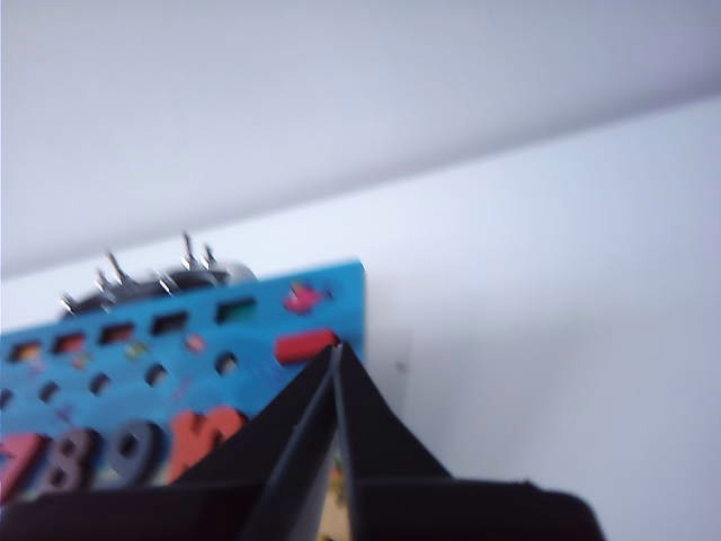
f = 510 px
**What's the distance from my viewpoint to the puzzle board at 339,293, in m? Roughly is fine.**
About 0.28 m from the camera.

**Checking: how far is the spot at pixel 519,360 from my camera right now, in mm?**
Somewhere near 299 mm.

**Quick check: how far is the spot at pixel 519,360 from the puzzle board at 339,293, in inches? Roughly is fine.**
Straight line: 4 in.

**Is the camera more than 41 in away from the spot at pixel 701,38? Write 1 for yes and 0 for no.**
0

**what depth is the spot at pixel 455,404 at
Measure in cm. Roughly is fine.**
29 cm or so.

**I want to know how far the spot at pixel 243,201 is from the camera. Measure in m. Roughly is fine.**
About 0.62 m from the camera.

